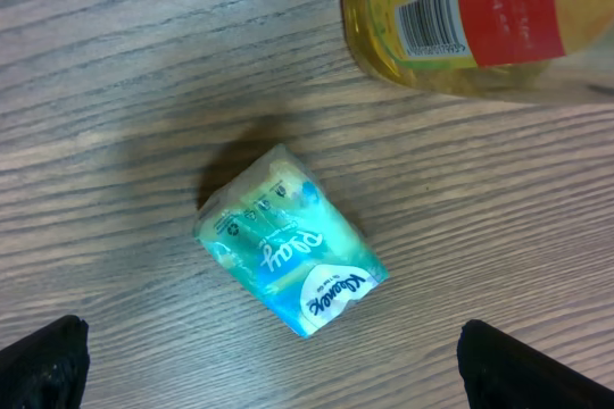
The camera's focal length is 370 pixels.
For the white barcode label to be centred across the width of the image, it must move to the left.
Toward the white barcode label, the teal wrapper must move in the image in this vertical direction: up.
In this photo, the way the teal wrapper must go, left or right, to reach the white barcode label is right.
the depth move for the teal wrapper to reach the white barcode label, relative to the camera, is closer
